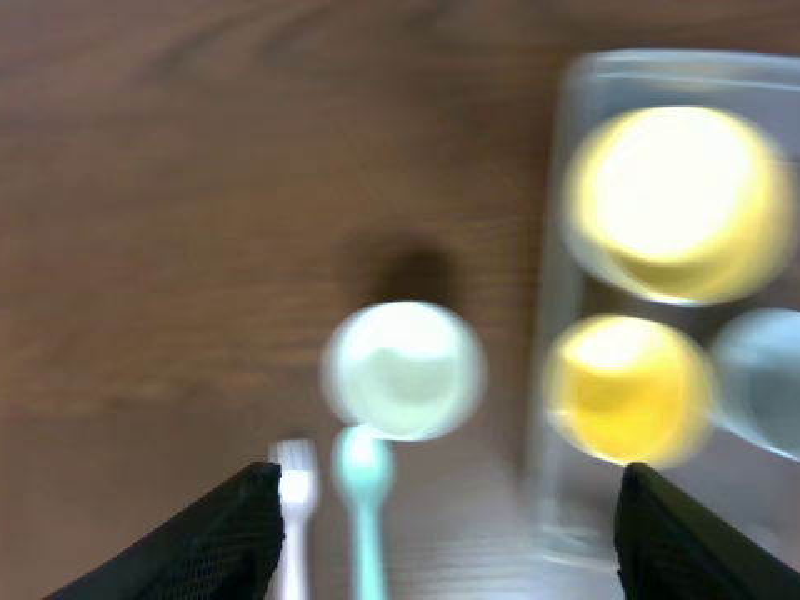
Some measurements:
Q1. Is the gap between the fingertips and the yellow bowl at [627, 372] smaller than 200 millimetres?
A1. No

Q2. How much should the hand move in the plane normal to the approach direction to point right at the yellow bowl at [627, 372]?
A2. 115 millimetres to the right; 114 millimetres down

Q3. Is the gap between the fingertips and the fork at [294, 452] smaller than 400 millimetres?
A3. Yes

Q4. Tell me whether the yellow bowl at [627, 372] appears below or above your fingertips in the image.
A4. Above

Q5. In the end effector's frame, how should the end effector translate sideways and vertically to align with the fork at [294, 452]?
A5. 101 millimetres to the left; 187 millimetres down

